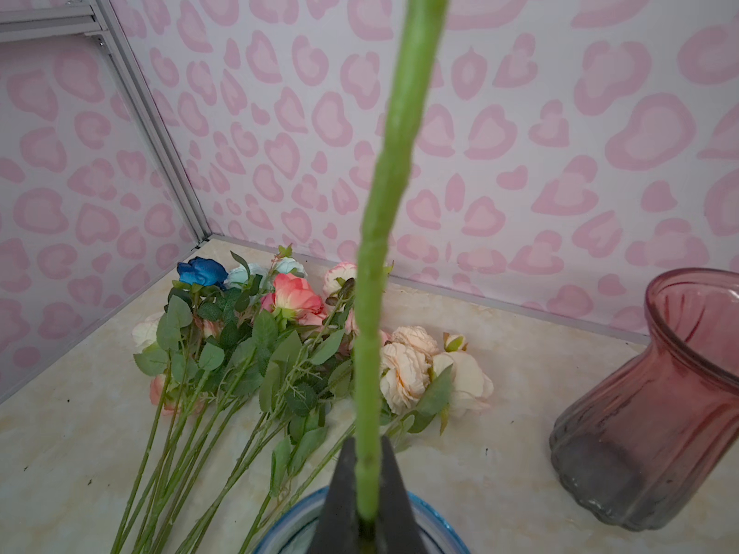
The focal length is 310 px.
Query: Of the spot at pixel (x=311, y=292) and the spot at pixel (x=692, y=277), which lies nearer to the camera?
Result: the spot at pixel (x=692, y=277)
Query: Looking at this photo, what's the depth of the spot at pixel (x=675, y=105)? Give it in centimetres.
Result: approximately 31.6 centimetres
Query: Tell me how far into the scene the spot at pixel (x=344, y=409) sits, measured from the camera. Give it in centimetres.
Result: approximately 39.6 centimetres
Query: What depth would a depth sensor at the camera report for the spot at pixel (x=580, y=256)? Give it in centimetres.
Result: approximately 43.7 centimetres
